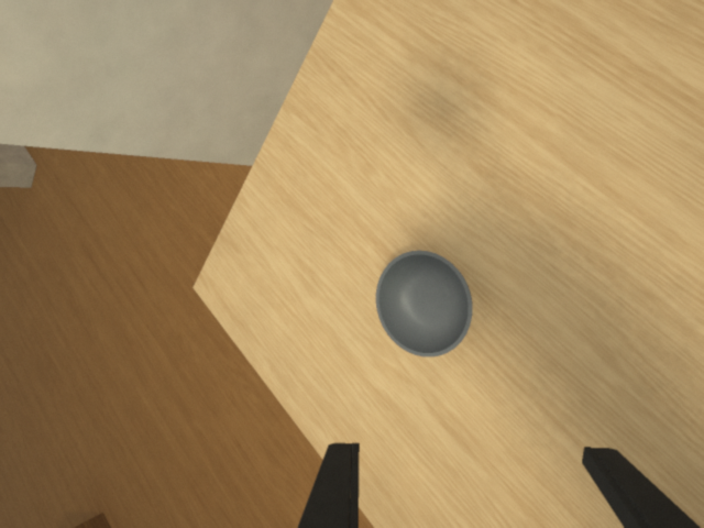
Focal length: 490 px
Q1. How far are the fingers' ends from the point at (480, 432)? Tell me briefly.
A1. Estimated at 0.249 m.

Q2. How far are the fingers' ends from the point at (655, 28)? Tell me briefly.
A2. Estimated at 0.273 m.

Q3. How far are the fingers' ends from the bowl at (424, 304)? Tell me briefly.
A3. Estimated at 0.244 m.

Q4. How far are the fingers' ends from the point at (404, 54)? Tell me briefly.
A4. Estimated at 0.316 m.

